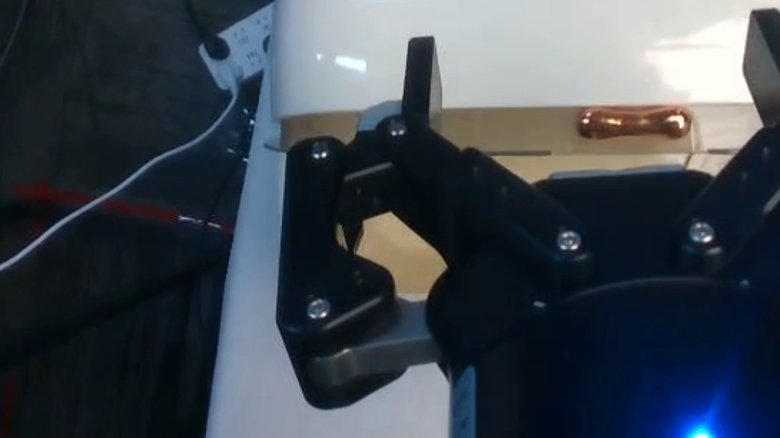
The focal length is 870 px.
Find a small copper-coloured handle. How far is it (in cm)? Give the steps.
Location: (606, 120)
Endpoints: (578, 123), (690, 121)
Size in the image = √((690 - 578)² + (123 - 121)²) = 112 px
Physical size ≈ 4.2 cm
Depth = focal length × physical size / size in the image = 870 × 4.2 / 112 = 32.6 cm
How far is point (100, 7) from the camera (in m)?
1.474
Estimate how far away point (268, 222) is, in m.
0.639
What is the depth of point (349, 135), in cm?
35.2
